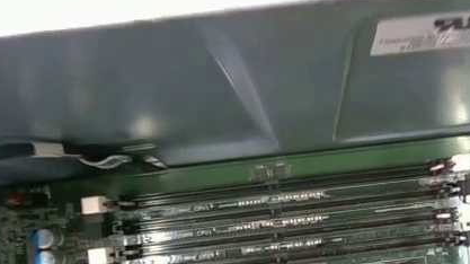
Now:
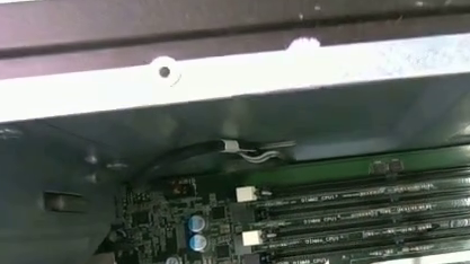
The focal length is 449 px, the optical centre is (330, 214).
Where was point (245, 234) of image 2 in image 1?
[91, 251]
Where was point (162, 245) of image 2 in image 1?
[11, 263]
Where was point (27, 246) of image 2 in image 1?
out of view
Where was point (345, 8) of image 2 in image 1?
out of view
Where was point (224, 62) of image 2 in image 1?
out of view
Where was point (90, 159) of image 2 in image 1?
out of view
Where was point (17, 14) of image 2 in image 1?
out of view
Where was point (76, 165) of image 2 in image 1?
out of view
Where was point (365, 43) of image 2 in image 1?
out of view
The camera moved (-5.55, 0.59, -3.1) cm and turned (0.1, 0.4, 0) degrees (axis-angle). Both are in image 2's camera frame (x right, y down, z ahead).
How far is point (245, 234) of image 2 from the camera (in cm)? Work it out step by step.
In image 1: (91, 251)
Lens distortion: small
With the camera's turn undone = (91, 251) rotated by (-0.1, -0.4, 0) degrees = (87, 252)
Parallax in x = 87 - 245 = -158 px
Pixels from centre = 87 - 330 = -243 px
Depth = (focal length * move right - pixels from centre * move ahead) / parallax = (449 * (-5.55) - (-243) * (-3.1)) / (-158) = (-2491.95 - 753.3) / (-158) = -3245.25 / (-158) = 20.5 cm
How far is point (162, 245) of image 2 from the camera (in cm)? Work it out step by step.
In image 1: (11, 263)
Lens distortion: too large to triangulate
Depth by eye: about 21.8 cm
